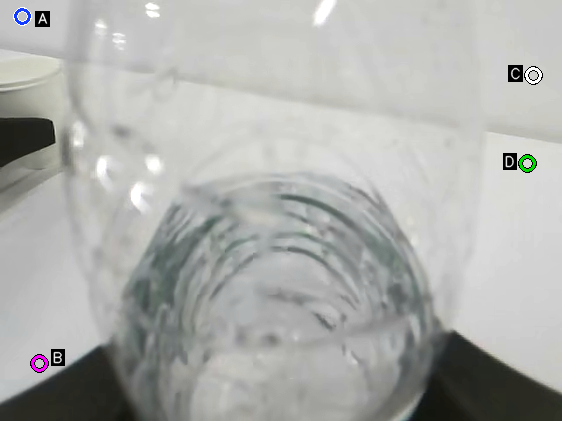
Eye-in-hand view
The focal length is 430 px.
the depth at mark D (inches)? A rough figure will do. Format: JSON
{"result_in": 15}

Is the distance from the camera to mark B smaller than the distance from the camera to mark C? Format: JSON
{"result": true}

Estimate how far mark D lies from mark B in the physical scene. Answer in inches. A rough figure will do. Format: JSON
{"result_in": 15}

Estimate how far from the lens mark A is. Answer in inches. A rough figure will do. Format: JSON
{"result_in": 27}

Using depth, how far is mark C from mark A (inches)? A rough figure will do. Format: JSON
{"result_in": 28}

